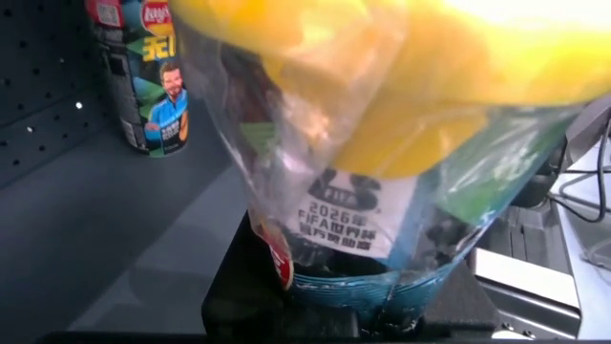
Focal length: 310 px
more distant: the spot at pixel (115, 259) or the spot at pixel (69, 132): the spot at pixel (69, 132)
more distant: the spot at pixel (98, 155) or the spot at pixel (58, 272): the spot at pixel (98, 155)
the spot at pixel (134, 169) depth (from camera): 34.1 cm
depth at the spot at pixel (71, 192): 30.4 cm
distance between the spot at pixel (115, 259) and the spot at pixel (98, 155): 13.7 cm
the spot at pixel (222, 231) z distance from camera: 31.3 cm
